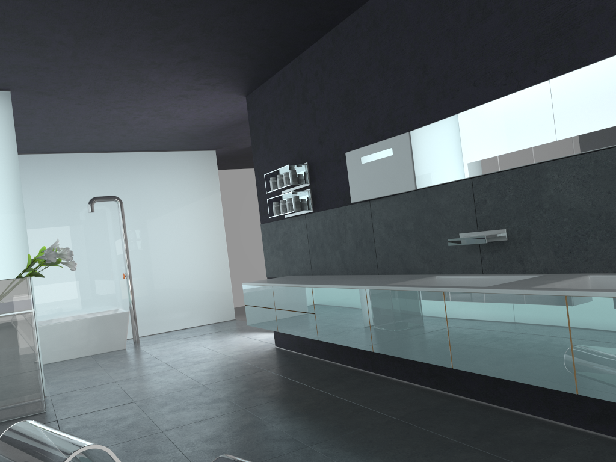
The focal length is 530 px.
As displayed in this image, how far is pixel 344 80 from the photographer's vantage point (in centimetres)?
573

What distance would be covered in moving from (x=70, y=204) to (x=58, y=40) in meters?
5.61

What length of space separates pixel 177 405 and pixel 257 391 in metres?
0.82

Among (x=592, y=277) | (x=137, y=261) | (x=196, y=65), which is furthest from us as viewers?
(x=137, y=261)

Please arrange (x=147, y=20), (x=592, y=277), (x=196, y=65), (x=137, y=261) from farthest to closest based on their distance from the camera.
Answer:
(x=137, y=261), (x=196, y=65), (x=147, y=20), (x=592, y=277)

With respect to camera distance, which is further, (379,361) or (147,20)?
(379,361)

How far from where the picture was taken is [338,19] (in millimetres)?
5592

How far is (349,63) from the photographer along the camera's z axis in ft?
18.5

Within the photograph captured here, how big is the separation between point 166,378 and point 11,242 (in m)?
2.51

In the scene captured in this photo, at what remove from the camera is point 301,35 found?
19.4ft

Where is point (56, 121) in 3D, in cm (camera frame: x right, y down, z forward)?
(-384, -184, 814)

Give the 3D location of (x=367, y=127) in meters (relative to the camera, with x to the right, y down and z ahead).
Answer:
(0.61, -1.18, 5.46)

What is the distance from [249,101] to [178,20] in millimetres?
2782

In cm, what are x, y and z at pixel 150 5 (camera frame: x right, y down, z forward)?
(-142, -213, 479)

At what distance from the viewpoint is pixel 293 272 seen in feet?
23.7

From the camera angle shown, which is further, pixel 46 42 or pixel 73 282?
pixel 73 282

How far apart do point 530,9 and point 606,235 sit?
1.63 meters

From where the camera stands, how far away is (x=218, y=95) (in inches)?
307

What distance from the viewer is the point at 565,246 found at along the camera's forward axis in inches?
143

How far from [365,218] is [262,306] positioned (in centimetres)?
173

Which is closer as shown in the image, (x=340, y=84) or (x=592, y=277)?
(x=592, y=277)

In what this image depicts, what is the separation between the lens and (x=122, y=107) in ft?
25.6

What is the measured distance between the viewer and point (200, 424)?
477 centimetres
